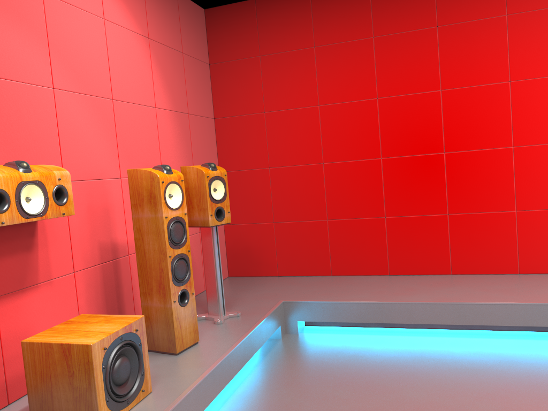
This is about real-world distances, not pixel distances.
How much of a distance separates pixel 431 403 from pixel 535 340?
1.12 metres

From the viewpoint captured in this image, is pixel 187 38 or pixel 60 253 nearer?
pixel 60 253

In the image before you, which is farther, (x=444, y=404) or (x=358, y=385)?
(x=358, y=385)

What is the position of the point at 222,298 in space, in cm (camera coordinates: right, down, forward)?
(-35, 63, 320)

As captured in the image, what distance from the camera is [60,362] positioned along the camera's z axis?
187 centimetres

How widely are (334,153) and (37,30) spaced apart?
2448 mm

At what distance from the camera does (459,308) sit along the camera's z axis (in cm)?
314

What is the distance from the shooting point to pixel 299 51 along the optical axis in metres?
4.12

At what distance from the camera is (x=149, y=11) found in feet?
11.4

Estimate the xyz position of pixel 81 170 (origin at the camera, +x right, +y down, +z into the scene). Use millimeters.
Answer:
(-1098, -199, 2701)

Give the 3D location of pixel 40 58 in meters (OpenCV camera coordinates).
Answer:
(-1.21, -0.76, 2.46)

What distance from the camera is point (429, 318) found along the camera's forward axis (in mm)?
3207

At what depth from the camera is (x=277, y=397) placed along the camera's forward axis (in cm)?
255

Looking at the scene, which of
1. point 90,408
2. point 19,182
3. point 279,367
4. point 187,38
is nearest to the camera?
point 90,408

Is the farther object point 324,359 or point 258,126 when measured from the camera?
point 258,126

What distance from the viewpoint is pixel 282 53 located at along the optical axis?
13.7 ft

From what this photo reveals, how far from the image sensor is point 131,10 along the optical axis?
10.7 feet

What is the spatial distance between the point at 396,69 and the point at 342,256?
5.36 ft

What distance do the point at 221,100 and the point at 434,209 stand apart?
2120mm

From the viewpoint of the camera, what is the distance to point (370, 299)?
3.37 m

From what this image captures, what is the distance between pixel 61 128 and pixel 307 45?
2.31 metres

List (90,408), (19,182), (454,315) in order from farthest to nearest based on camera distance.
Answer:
1. (454,315)
2. (19,182)
3. (90,408)

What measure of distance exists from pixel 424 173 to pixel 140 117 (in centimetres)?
227
